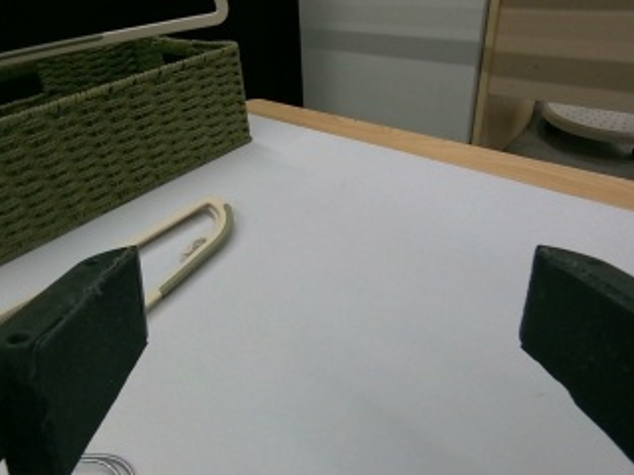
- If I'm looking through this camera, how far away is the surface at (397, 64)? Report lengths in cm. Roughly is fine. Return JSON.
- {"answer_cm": 153}
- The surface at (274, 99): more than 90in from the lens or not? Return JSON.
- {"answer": false}
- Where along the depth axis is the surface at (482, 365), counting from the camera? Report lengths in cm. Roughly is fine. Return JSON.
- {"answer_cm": 26}
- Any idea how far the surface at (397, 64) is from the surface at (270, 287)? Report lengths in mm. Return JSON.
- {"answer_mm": 1403}
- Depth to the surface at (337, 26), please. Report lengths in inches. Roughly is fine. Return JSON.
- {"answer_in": 63}
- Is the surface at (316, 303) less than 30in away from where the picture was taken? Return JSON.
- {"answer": true}
